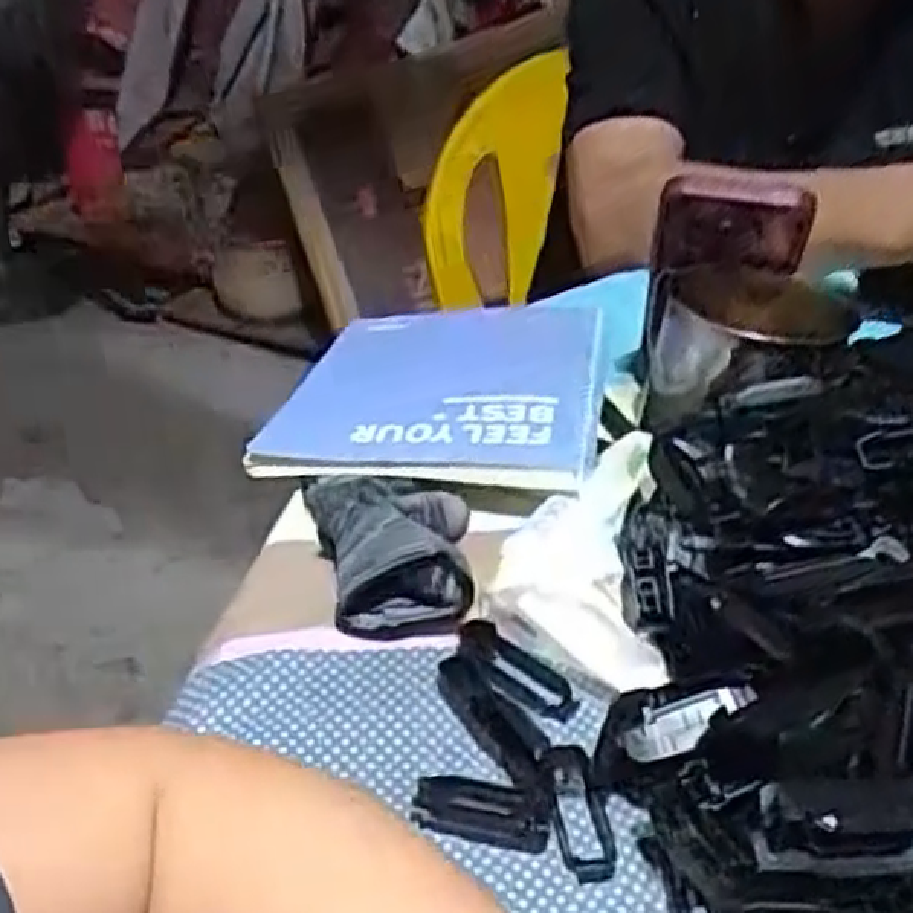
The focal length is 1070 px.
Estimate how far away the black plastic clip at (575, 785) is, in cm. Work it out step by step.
Edge pixels: (560, 745), (596, 883)
Actual size ≈ 5.1 cm
Size in the image = √((596 − 560)² + (883 − 745)²) = 143 px
Depth = focal length × actual size / size in the image = 1070 × 5.1 / 143 = 38.2 cm
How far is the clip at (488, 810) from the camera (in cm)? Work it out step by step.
Edge pixels: (412, 799), (549, 826)
Actual size ≈ 5.0 cm
Size in the image = √((549 − 412)² + (826 − 799)²) = 140 px
Depth = focal length × actual size / size in the image = 1070 × 5.0 / 140 = 38.2 cm
